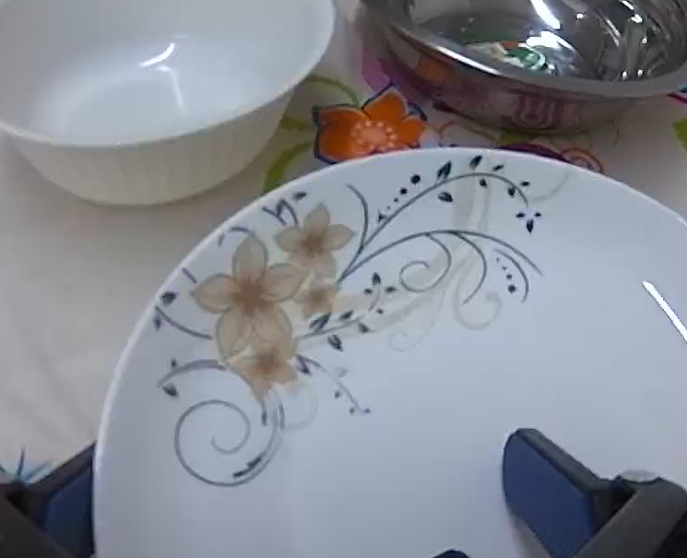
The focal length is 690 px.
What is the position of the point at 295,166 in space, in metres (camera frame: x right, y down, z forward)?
(-0.015, -0.036, 0.218)

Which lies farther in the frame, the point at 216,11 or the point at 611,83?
the point at 216,11

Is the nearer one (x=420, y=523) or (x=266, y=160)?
(x=420, y=523)

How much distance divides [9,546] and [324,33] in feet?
0.50

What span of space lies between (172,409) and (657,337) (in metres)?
0.13

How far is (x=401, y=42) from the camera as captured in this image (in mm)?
217

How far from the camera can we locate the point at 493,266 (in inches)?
6.86

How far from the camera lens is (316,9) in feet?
0.63

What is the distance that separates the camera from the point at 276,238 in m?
0.16

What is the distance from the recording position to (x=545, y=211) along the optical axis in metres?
0.17

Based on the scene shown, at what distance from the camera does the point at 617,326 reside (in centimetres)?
17.5

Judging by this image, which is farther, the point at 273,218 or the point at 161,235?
the point at 161,235

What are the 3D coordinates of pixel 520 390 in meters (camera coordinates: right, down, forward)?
(0.045, 0.028, 0.168)

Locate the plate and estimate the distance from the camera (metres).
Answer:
(498, 365), 0.170 metres

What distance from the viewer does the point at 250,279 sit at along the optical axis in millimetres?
161

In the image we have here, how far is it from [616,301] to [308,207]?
8.6cm

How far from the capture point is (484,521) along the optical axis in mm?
148

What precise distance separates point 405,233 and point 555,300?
0.04 m
